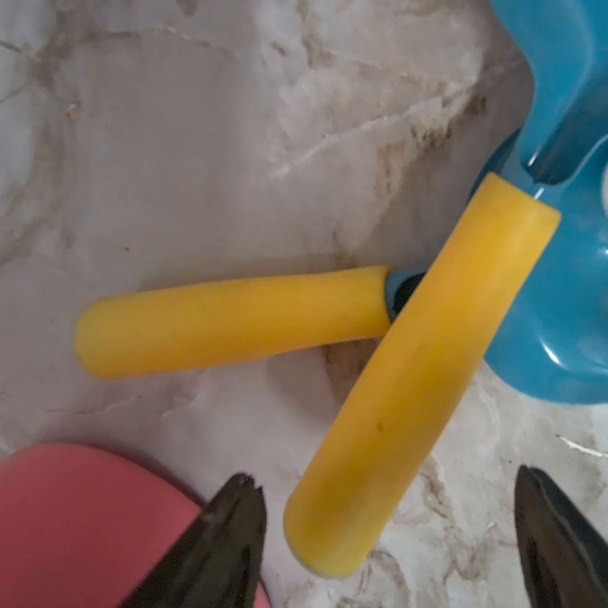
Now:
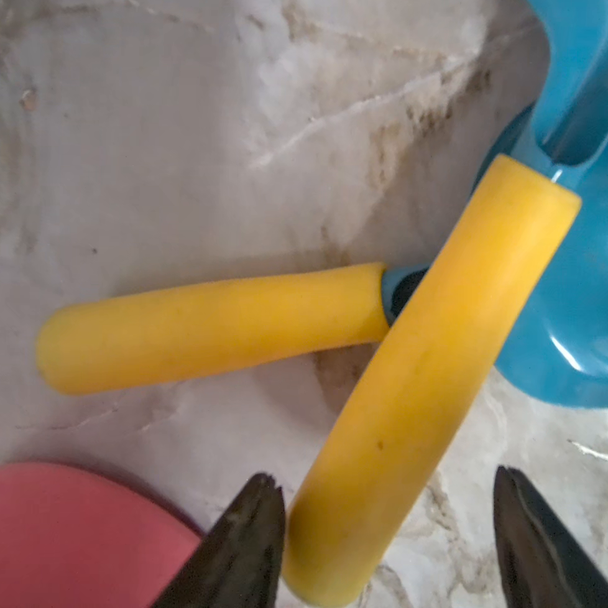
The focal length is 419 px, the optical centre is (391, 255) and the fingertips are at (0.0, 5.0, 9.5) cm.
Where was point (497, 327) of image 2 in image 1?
[486, 324]
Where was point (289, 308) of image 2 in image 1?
[302, 304]
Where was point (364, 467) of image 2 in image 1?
[366, 448]
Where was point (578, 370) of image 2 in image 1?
[564, 369]
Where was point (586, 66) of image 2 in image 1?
[570, 95]
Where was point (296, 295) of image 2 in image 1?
[308, 293]
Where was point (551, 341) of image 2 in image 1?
[538, 342]
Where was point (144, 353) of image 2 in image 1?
[170, 342]
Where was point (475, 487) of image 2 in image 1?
[469, 477]
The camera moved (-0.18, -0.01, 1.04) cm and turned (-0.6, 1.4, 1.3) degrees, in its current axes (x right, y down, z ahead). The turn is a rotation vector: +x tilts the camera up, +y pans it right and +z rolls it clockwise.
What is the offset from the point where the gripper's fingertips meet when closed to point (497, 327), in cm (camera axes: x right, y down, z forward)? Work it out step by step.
Same point in image 1: (486, 324)
Lens distortion: small
With the camera's turn undone = (486, 324) rotated by (0.6, -1.4, -1.3) degrees = (477, 317)
Shift in x = 477 - 497 = -20 px
Pixels from centre = 477 - 391 = 86 px
Depth = (focal length × move right - pixels from centre × move ahead) / shift = (419 × (-0.18) - 86 × 1.04) / (-20) = (-75.42 - 89.44) / (-20) = -164.86 / (-20) = 8.2 cm
Right of the camera = (x - centre x) × depth / focal length = (497 - 391) × 8.2 / 419 = 2.1 cm
Down from the camera = (y - centre y) × depth / focal length = (327 - 255) × 8.2 / 419 = 1.4 cm
From the fingertips = (right, down, depth) - fingertips = (2.1, 1.4, 8.2) - (0.0, 5.0, 9.5) = (2.1, -3.6, -1.3) cm
Would the fingertips close on that exact spot? no
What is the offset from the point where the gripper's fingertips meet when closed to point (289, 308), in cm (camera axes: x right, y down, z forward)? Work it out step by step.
Same point in image 1: (302, 304)
Lens distortion: small
With the camera's turn undone = (302, 304) rotated by (0.6, -1.4, -1.3) degrees = (292, 302)
Shift in y = 302 - 308 = -6 px, too small to triangulate
Depth ≈ 9.9 cm
Right of the camera = (x - centre x) × depth / focal length = (289 - 391) × 9.9 / 419 = -2.4 cm
Down from the camera = (y - centre y) × depth / focal length = (308 - 255) × 9.9 / 419 = 1.3 cm
From the fingertips = (right, down, depth) - fingertips = (-2.4, 1.3, 9.9) - (0.0, 5.0, 9.5) = (-2.4, -3.7, 0.4) cm
Would the fingertips close on that exact spot? no
